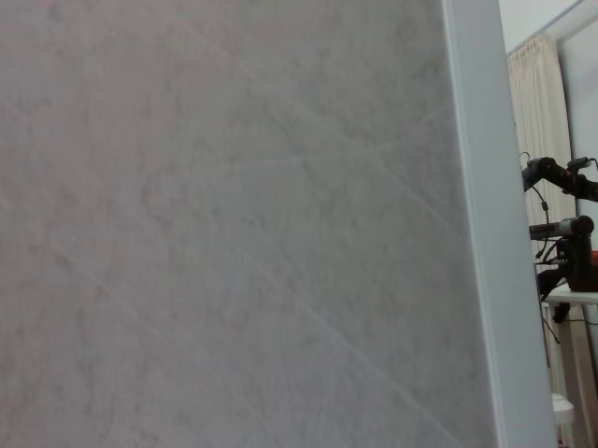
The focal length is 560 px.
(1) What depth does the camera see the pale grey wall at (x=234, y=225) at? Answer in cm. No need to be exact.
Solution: 53 cm
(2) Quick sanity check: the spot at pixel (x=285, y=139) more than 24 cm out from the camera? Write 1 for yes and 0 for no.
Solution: 1
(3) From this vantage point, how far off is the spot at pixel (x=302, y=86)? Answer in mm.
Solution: 554 mm
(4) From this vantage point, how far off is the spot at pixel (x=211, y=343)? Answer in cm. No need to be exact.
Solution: 52 cm
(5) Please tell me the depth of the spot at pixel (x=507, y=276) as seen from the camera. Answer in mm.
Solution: 566 mm
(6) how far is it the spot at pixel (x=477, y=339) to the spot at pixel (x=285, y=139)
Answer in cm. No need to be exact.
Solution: 27 cm
